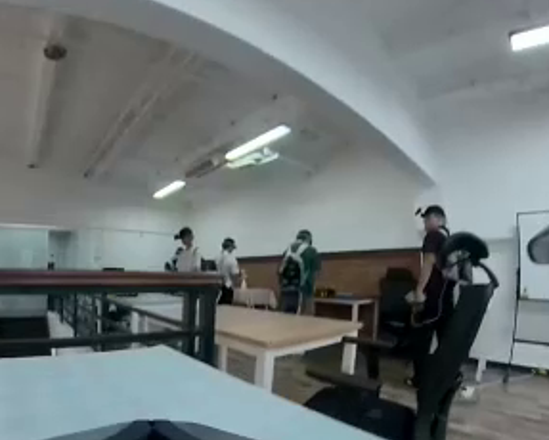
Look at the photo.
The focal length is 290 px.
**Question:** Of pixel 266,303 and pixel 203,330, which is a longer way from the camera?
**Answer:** Pixel 266,303.

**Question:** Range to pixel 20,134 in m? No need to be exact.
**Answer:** ~3.9 m.

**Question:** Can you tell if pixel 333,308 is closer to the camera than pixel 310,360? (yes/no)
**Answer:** No.

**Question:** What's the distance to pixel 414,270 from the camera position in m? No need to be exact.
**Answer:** ~4.1 m.

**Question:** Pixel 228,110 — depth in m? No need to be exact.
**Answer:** ~4.4 m.

